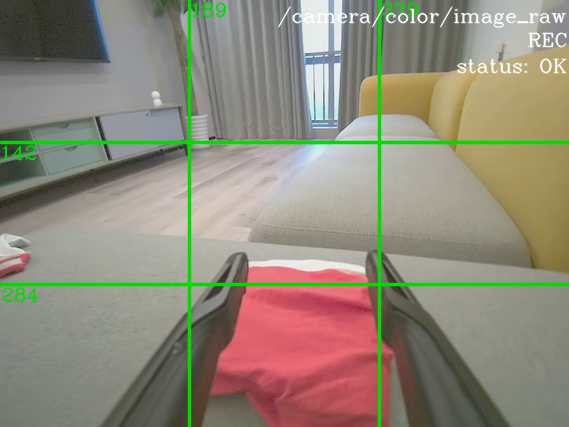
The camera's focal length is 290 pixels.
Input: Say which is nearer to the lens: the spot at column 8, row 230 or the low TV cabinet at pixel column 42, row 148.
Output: The spot at column 8, row 230.
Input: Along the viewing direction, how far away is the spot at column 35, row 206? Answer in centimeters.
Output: Around 191.3 cm.
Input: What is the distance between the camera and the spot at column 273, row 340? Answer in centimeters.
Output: Around 20.4 cm.
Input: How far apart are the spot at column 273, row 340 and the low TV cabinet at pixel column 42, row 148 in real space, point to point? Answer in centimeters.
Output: Around 229.2 cm.
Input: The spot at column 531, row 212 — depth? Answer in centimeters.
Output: Around 54.0 cm.
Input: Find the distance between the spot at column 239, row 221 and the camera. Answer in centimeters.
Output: Around 150.0 cm.
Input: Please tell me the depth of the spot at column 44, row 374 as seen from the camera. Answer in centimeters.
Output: Around 24.3 cm.
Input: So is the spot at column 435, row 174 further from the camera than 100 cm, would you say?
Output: Nope.
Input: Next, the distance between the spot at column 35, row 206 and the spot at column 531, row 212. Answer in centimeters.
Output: Around 248.3 cm.
